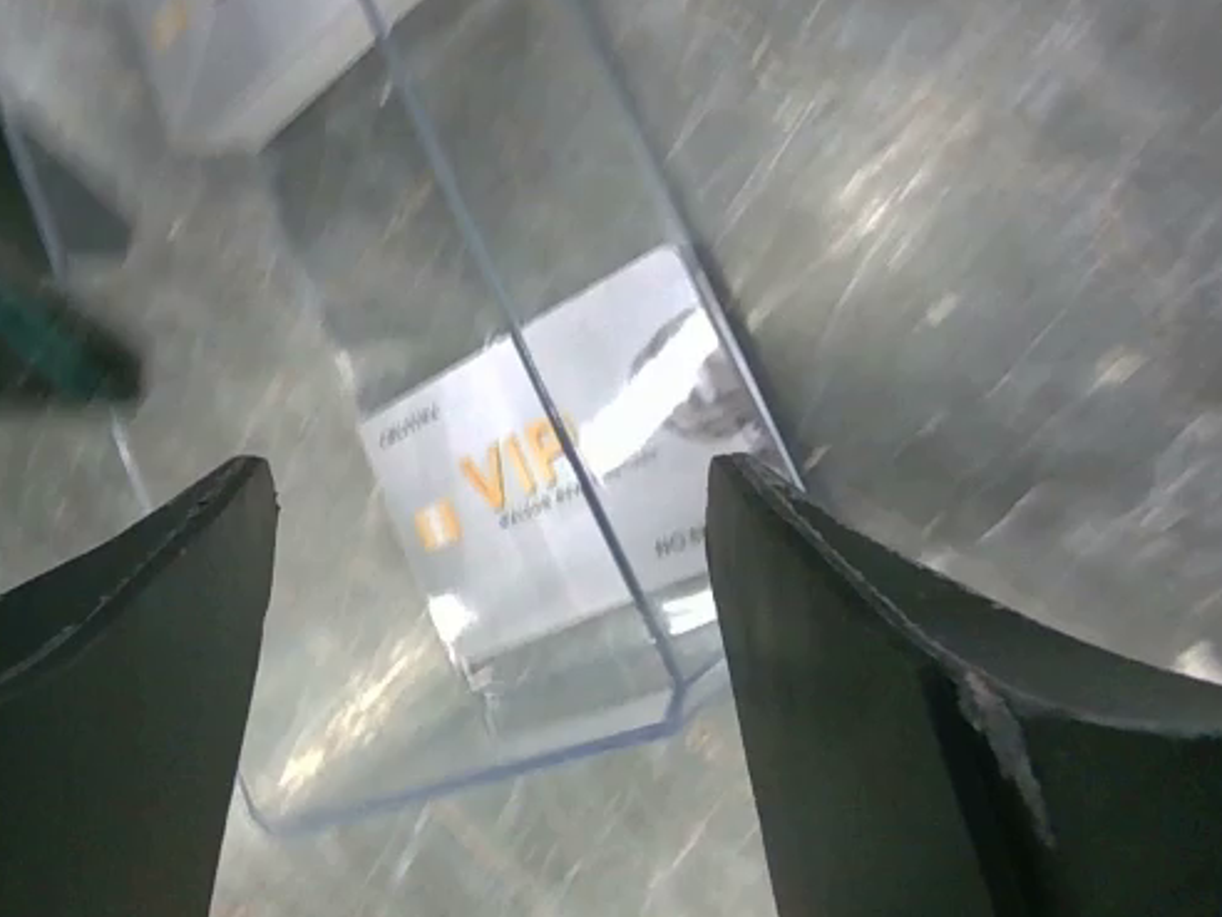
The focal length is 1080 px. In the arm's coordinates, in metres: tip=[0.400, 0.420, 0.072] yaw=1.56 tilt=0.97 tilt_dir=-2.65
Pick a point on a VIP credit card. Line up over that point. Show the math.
VIP credit card: at (661, 411)
Spot straight below the gripper: (675, 424)
Error right in the picture ≈ -0.002 m
Error up in the picture ≈ 0.002 m
Picture right, in the arm's axes = (cos(yaw), sin(yaw)) = (cos(1.56), sin(1.56)) = (0.011, 1.000)
Picture up, in the arm's axes = (-sin(yaw), cos(yaw)) = (-1.000, 0.011)
Move = error right × picture right + error up × picture up = -0.002 × (0.011, 1.000) + 0.002 × (-1.000, 0.011) = (-0.002, -0.002) m
Target = tip + move = (0.400, 0.420) + (-0.002, -0.002) = (0.398, 0.418) m
Distance to move = √((-0.002)² + (-0.002)²) = 0.003 m
Lined up to begin with (within 0.02 m)? 0.003 < 0.02, so yes
